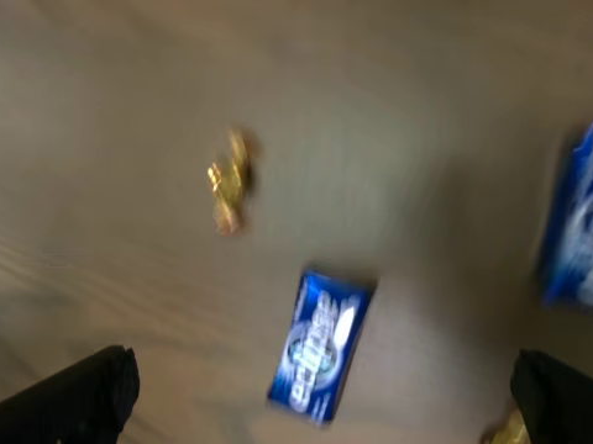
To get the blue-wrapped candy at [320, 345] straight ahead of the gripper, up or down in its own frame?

down

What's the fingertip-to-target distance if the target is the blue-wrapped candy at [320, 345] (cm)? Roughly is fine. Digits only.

11

